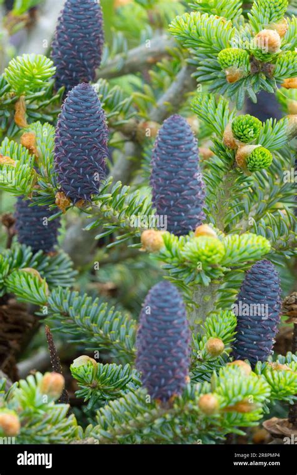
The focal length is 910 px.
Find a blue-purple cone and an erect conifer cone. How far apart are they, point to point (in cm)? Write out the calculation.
Blue-purple cone: at (163, 342), depth ≈ 43.3 cm
Erect conifer cone: at (178, 176), depth ≈ 47.5 cm
Gap across the image ≈ 8.3 cm
Depth gap = 47.5 − 43.3 = 4.2 cm
Distance = √(gap across the image² + depth gap²) = √(8.3² + 4.2²) = 9.3 cm
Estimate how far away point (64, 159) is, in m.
0.50
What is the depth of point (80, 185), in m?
0.51
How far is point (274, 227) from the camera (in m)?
0.56
